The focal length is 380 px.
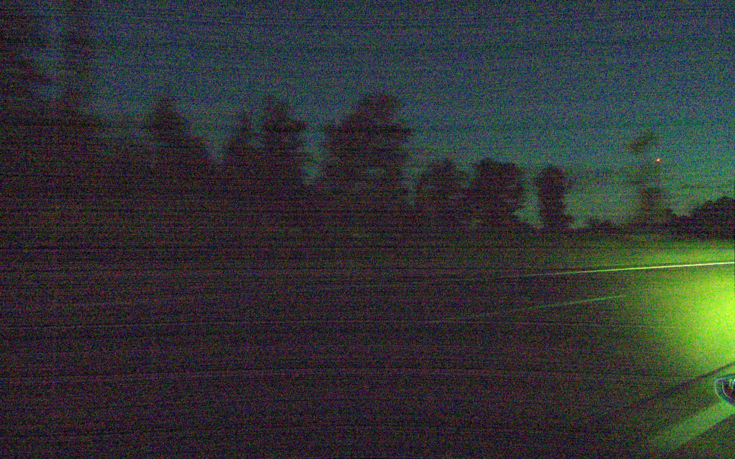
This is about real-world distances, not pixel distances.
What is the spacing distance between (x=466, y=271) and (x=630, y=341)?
25.2 feet

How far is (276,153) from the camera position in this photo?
2346 inches

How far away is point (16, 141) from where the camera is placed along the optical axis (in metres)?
33.2

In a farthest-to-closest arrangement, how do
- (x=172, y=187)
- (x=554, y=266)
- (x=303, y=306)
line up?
1. (x=172, y=187)
2. (x=554, y=266)
3. (x=303, y=306)

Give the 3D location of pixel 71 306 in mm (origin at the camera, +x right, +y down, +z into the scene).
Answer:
(-5208, 1243, 6577)

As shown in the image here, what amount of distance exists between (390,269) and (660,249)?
17.4 meters

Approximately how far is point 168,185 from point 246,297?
3438cm

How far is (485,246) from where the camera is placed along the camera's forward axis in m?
13.8

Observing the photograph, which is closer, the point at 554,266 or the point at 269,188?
the point at 554,266

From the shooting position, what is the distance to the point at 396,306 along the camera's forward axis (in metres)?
7.14

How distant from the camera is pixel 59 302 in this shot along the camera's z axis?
684 centimetres

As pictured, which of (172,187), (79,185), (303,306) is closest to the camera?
(303,306)

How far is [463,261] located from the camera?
13.1 metres

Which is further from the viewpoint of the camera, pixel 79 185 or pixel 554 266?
pixel 79 185

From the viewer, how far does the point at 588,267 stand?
15696 mm

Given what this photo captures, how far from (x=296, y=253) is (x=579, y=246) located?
521 inches

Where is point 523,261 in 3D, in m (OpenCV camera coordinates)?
(5.96, 1.11, 14.65)

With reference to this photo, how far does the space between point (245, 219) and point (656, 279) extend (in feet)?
87.4

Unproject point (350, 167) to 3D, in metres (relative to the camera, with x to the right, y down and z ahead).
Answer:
(-2.97, -9.34, 56.36)

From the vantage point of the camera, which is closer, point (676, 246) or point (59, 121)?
point (676, 246)

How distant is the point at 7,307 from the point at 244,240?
176 inches

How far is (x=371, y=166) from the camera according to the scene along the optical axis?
65182 mm

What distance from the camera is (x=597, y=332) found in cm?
574
